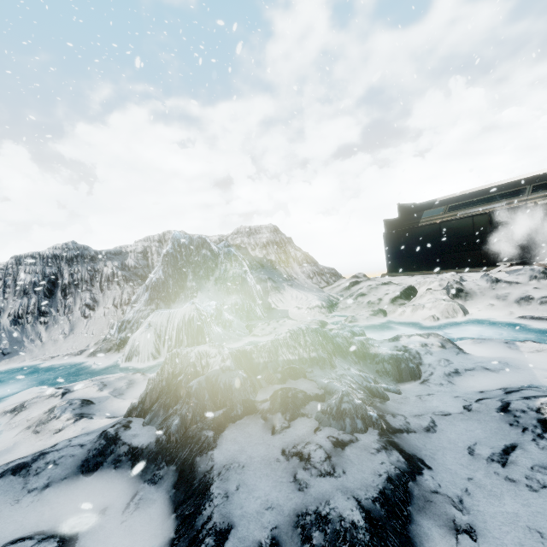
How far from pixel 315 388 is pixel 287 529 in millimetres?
1856

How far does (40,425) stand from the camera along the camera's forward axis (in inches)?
187

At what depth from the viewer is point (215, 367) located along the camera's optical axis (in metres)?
4.36

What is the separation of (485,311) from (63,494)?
36.3 feet

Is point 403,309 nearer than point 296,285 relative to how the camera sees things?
Yes

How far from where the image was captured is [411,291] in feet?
37.5

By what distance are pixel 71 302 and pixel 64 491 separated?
41.5 feet

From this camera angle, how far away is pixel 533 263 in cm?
1173

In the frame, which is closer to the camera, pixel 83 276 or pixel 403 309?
pixel 403 309

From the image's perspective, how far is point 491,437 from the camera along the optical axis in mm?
3133

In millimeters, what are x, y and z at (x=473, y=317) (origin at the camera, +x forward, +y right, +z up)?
(8883, 6482, -1430)

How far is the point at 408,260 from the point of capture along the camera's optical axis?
17.0 m

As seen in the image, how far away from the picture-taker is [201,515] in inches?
95.9

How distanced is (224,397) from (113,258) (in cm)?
1559

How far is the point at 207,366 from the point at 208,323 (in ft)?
16.4

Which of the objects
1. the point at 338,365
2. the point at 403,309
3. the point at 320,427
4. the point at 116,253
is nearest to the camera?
the point at 320,427

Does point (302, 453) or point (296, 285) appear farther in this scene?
point (296, 285)

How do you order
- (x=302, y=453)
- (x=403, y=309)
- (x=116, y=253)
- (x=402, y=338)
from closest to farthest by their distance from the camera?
(x=302, y=453) < (x=402, y=338) < (x=403, y=309) < (x=116, y=253)

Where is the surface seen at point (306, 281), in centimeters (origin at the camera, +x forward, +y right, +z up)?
(1712, 206, -51)

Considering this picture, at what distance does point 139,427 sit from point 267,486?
2.45 meters

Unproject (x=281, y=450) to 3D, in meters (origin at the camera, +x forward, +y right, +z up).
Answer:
(3.00, 0.09, -1.95)

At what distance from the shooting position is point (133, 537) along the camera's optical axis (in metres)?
2.60

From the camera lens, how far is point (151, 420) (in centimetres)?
417
